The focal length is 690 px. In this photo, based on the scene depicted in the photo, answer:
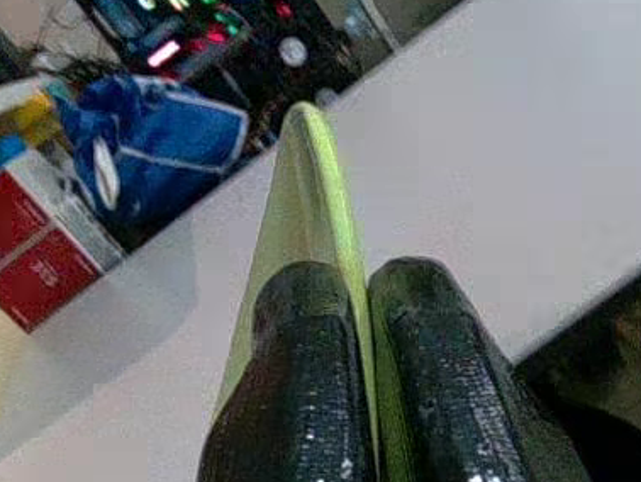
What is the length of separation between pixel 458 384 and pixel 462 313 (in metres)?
0.014

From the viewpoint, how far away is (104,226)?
41.21 inches

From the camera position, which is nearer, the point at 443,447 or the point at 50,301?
the point at 443,447

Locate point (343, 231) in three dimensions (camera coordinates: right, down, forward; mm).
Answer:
(3, -1, 106)

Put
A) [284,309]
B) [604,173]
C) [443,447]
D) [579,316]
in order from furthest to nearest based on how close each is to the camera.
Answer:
[604,173], [579,316], [284,309], [443,447]

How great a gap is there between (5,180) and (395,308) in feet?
3.324

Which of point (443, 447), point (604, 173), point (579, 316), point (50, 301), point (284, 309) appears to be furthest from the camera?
point (50, 301)

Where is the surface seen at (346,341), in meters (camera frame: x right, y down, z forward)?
(0.003, 0.011, 0.075)

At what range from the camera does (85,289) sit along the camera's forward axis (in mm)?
1032

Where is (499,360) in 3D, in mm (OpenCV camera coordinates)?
(19, 13, 73)

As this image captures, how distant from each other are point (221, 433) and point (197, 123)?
103.6cm

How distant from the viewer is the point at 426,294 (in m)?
0.085

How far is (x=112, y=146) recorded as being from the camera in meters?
1.051

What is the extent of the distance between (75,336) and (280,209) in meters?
0.729

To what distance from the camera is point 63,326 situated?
88.5 cm

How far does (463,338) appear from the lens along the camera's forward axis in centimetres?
7.3

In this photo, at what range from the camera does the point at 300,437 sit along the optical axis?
2.43 inches

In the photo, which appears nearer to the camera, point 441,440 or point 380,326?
point 441,440

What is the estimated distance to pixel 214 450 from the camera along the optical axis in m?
0.066

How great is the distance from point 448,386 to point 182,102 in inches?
42.00

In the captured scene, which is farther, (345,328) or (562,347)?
(562,347)

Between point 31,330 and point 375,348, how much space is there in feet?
3.528

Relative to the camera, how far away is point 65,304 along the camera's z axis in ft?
3.397
